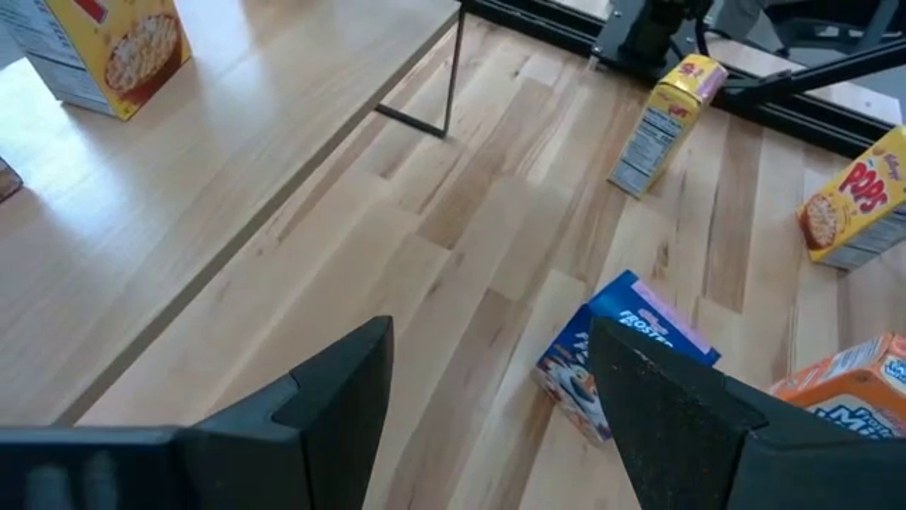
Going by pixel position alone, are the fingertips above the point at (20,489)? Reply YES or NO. YES
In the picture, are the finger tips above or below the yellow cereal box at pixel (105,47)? below
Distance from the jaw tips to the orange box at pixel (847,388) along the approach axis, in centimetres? 14.3 cm
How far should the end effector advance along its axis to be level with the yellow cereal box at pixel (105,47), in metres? 0.165 m
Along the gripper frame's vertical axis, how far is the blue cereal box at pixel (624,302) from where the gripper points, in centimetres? down 6.0 cm
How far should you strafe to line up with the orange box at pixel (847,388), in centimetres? right 23.3 cm
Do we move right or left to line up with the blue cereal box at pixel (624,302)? right
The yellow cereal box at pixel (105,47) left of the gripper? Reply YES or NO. YES
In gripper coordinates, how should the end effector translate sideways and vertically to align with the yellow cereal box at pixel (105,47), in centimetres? left 19.5 cm / up 7.8 cm
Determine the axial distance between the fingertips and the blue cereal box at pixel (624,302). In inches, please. 5.8 in
